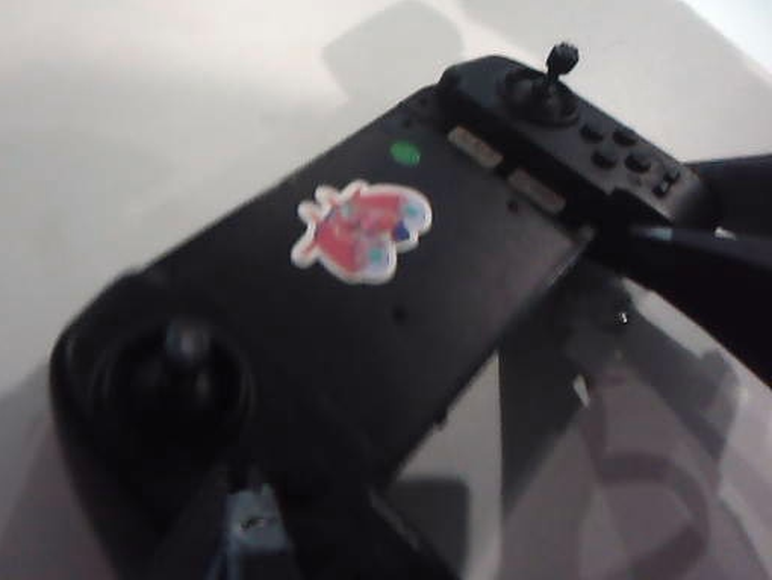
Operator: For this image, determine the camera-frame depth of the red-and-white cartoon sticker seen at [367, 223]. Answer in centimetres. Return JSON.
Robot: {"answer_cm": 20.9}
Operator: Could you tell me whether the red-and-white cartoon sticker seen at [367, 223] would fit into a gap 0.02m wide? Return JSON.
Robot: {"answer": false}
